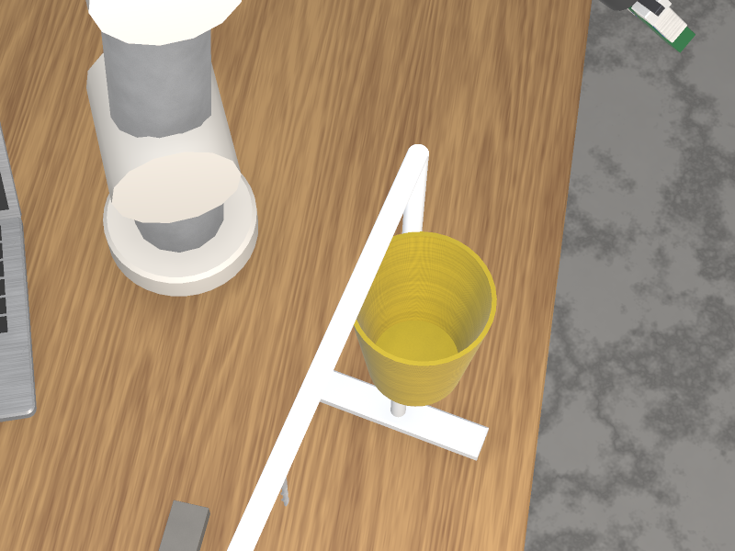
The cup at (x=424, y=317) — depth?
Answer:
1.02 metres
Looking at this photo, would you say the spot at (x=674, y=328) is nearer to the camera than the spot at (x=180, y=215)? Write 1 for yes and 0 for no.
Answer:
0
Compute the depth of the spot at (x=237, y=263) in camera coordinates.
Answer:
1.38 metres
Which has more distance from the camera: the spot at (x=14, y=280) or the spot at (x=635, y=241)?
Answer:
the spot at (x=635, y=241)
Estimate the true distance between the cup at (x=424, y=317) and the spot at (x=137, y=277).
Answer:
0.44 metres
I want to know how far the spot at (x=237, y=263) is from the spot at (x=635, y=241).
Answer:
1.21 metres
